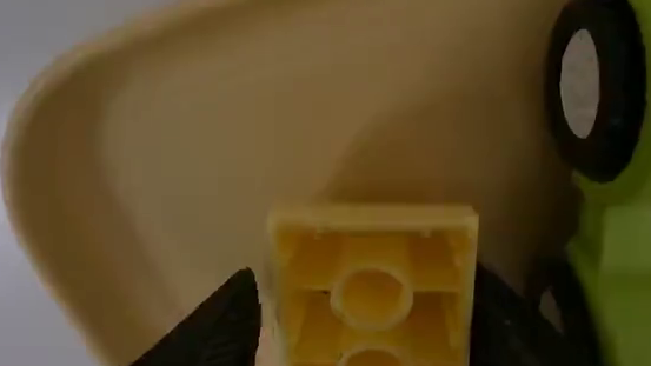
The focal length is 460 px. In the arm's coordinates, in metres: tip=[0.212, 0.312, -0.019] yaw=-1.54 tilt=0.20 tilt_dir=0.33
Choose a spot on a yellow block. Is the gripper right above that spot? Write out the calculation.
Yellow block: at (373, 298)
Going straight down, the gripper lands at: (362, 291)
Offset right in the picture: about 0.003 m
Offset up in the picture: about 0.010 m
Picture right, in the arm's axes = (cos(yaw), sin(yaw)) = (cos(-1.54), sin(-1.54)) = (0.031, -1.000)
Picture up, in the arm's axes = (-sin(yaw), cos(yaw)) = (1.000, 0.031)
Move = offset right * picture right + offset up * picture up = 0.003 * (0.031, -1.000) + 0.010 * (1.000, 0.031) = (0.010, -0.003) m
Target = tip + move = (0.212, 0.312) + (0.010, -0.003) = (0.222, 0.309) m
Distance to move = sqrt(0.010^2 + (-0.003)^2) = 0.010 m
Lined up (within 0.02 m)? 0.010 < 0.02, so yes
